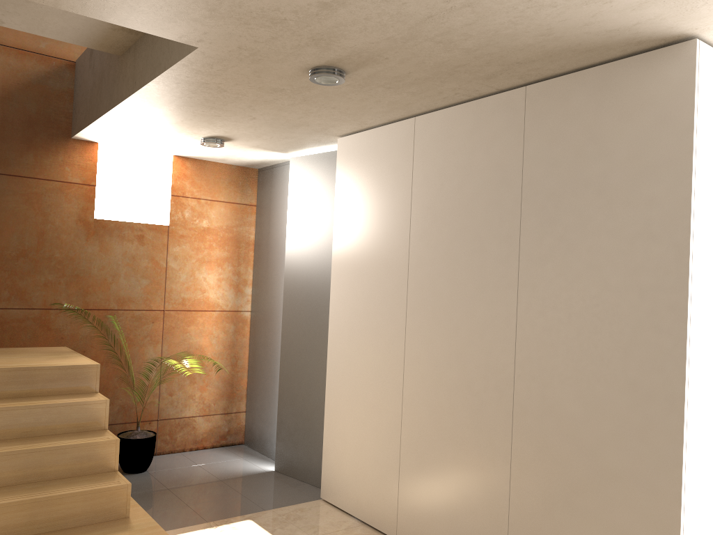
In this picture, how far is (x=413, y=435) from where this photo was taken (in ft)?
11.5

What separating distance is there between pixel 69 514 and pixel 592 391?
261 cm

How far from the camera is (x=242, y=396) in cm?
562

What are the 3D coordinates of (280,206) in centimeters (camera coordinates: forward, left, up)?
(531, 65, 52)

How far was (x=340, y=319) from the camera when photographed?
163 inches

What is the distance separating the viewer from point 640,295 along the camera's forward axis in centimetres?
248

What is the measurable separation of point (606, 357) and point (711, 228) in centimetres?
66

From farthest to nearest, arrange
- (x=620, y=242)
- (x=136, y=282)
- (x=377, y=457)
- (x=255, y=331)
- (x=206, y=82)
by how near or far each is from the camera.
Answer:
(x=255, y=331)
(x=136, y=282)
(x=377, y=457)
(x=206, y=82)
(x=620, y=242)

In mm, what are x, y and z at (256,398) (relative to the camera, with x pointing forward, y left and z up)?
(5484, 887, -1166)

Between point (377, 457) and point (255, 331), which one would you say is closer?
point (377, 457)

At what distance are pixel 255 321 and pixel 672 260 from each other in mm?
3876

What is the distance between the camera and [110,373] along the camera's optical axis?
4931 mm

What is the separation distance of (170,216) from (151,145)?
2.10 ft

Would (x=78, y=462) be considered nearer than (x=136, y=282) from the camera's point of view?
Yes

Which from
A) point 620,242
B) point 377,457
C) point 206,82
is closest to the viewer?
point 620,242

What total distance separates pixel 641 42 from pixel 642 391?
4.56ft

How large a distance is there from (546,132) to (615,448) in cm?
143

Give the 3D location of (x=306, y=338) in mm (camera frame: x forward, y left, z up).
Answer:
(4726, 386, -546)

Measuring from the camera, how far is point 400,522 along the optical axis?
356 centimetres

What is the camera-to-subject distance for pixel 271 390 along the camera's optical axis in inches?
208

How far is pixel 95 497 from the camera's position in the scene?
3.21 m

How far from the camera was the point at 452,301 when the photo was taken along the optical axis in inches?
131

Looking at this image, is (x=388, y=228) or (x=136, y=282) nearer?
(x=388, y=228)
